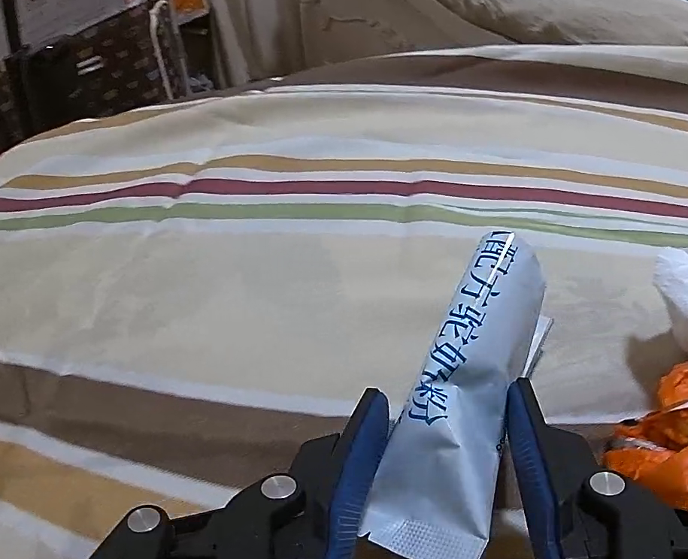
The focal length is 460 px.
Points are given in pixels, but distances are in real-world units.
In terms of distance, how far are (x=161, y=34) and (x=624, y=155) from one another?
1041 millimetres

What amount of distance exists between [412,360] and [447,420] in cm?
5.7

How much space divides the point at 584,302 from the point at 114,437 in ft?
0.60

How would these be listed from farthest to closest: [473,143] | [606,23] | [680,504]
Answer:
[606,23]
[473,143]
[680,504]

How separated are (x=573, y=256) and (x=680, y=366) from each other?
3.10 inches

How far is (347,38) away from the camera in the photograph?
4.048ft

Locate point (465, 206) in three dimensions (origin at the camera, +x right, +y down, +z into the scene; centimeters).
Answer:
(5.6, -3.4, 20.8)

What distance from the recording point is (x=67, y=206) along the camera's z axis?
257 millimetres

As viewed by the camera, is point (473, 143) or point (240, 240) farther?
point (473, 143)

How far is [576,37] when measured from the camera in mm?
389

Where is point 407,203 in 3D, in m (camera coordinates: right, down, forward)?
(0.029, -0.035, 0.213)

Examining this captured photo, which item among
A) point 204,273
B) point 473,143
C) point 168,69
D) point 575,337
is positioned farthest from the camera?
point 168,69

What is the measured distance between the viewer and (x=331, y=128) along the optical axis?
0.27 meters

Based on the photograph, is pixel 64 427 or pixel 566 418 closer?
pixel 566 418

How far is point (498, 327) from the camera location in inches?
4.24

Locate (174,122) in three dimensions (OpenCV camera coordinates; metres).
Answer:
(-0.126, -0.111, 0.305)

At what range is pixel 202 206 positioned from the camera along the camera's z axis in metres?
0.23

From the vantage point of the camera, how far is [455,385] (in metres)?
0.10

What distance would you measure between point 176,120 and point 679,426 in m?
0.34

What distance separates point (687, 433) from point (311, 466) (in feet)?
0.31

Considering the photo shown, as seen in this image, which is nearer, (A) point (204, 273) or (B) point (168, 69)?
(A) point (204, 273)

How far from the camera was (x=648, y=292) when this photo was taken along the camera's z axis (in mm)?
158

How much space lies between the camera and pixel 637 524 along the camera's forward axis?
55mm
